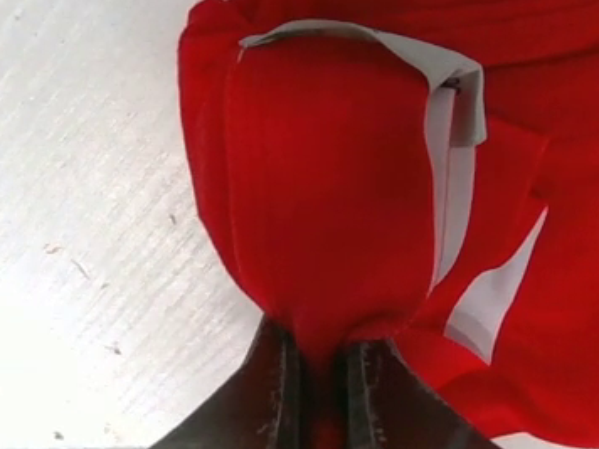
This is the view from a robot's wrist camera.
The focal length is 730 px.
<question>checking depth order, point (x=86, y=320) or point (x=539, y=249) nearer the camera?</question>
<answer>point (x=539, y=249)</answer>
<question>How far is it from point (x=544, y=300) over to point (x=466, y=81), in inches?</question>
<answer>about 2.1 in</answer>
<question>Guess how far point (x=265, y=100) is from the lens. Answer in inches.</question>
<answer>about 4.8 in</answer>
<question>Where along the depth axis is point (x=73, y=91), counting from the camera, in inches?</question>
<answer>about 6.2 in</answer>
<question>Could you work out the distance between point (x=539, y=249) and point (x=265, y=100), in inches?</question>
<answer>about 2.7 in</answer>
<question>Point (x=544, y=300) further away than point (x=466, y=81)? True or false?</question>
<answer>true</answer>
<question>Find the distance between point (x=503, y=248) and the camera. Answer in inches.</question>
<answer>about 5.8 in</answer>
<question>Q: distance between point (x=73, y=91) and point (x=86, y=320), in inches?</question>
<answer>about 2.1 in</answer>
